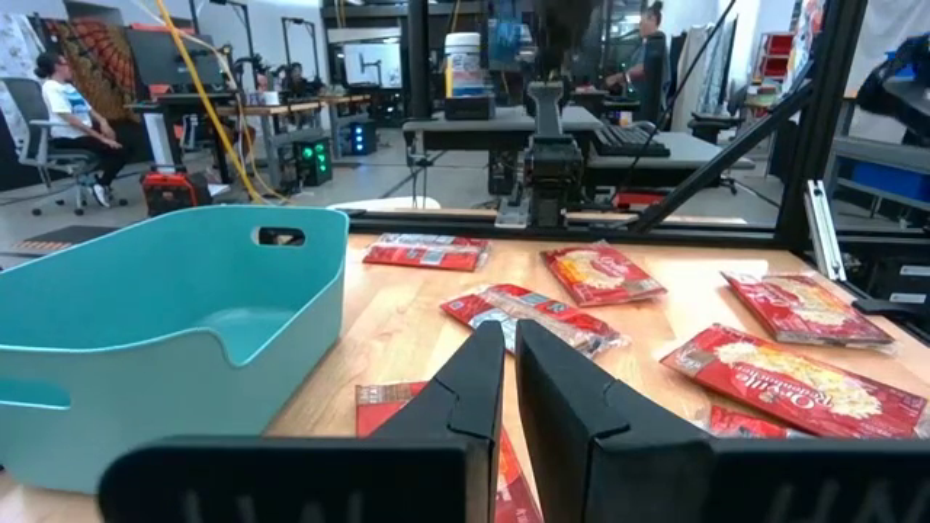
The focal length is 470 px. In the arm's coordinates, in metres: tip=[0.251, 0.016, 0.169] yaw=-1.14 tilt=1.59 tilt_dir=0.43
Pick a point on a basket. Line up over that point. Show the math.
Basket: pixel (172, 362)
Spot straight below the gripper: below the image
Offset right in the image ≈ -0.169 m
Offset up in the image ≈ 0.117 m
Image right, in the arm's axes = (cos(yaw), sin(yaw)) = (cos(-1.14), sin(-1.14)) = (0.418, -0.909)
Image up, in the arm's axes = (-sin(yaw), cos(yaw)) = (0.909, 0.418)
Move = offset right · image right + offset up · image up = -0.169 · (0.418, -0.909) + 0.117 · (0.909, 0.418) = (0.036, 0.203) m
Goal = tip + move = (0.251, 0.016) + (0.036, 0.203) = (0.287, 0.219) m
Length of the move = √(0.036² + 0.203²) = 0.206 m
Lined up already (within 0.02 m)? 0.206 ≥ 0.02, so no
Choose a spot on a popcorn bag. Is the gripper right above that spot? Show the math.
Popcorn bag: pixel (831, 401)
Spot straight below the gripper: below the image
Offset right in the image ≈ 0.262 m
Offset up in the image ≈ 0.208 m
Image right, in the arm's axes = (cos(yaw), sin(yaw)) = (cos(-1.14), sin(-1.14)) = (0.418, -0.909)
Image up, in the arm's axes = (-sin(yaw), cos(yaw)) = (0.909, 0.418)
Move = offset right · image right + offset up · image up = 0.262 · (0.418, -0.909) + 0.208 · (0.909, 0.418) = (0.299, -0.151) m
Goal = tip + move = (0.251, 0.016) + (0.299, -0.151) = (0.550, -0.135) m
Length of the move = √(0.299² + (-0.151)²) = 0.335 m
Lined up (within 0.02 m)? 0.335 ≥ 0.02, so no
